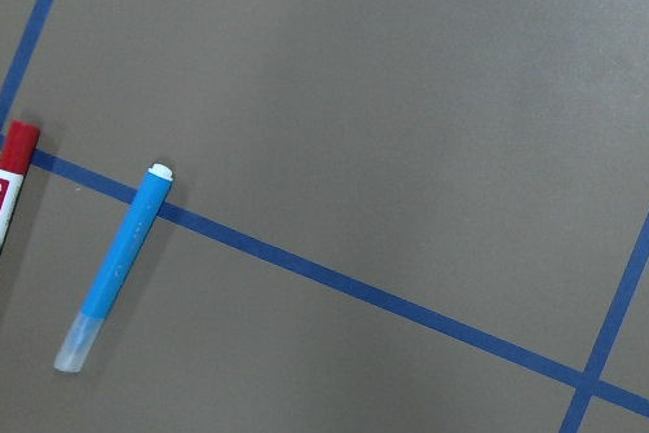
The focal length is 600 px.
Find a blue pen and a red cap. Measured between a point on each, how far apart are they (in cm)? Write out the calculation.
Blue pen: pixel (155, 185), depth ≈ 35.2 cm
Red cap: pixel (21, 140), depth ≈ 35.6 cm
Difference in the image plane ≈ 8.7 cm
Depth difference = 35.6 - 35.2 = 0.4 cm
Total distance = sqrt(difference in the image plane^2 + depth difference^2) = sqrt(8.7^2 + 0.4^2) = 8.7 cm
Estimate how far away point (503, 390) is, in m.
0.354
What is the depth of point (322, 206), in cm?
36.1
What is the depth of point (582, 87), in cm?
35.8
